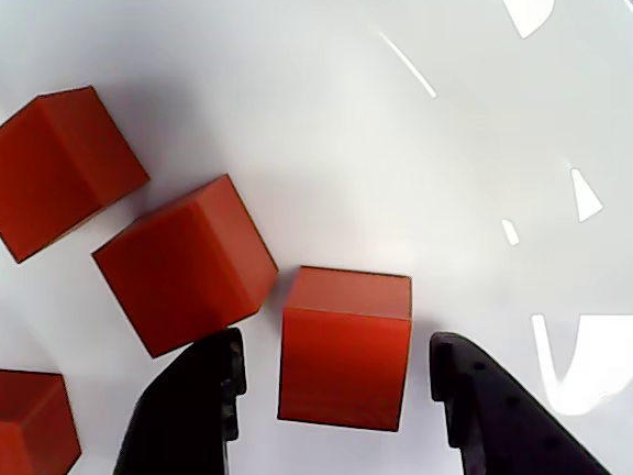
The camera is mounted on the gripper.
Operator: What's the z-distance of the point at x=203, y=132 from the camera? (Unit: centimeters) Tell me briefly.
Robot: Measured from the camera, the point at x=203, y=132 is 11.0 cm away.
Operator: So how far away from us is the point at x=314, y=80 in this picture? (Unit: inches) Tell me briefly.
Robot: The range from the camera to the point at x=314, y=80 is 4.1 in.
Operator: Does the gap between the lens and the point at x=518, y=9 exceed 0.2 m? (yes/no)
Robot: No
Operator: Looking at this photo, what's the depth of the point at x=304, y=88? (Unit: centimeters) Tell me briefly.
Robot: The point at x=304, y=88 is at a depth of 10.6 cm.
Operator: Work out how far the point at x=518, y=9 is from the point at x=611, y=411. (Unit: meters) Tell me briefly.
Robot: A string stretched from the point at x=518, y=9 to the point at x=611, y=411 would measure 0.089 m.
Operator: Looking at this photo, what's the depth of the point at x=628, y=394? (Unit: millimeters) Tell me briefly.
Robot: The range from the camera to the point at x=628, y=394 is 115 mm.
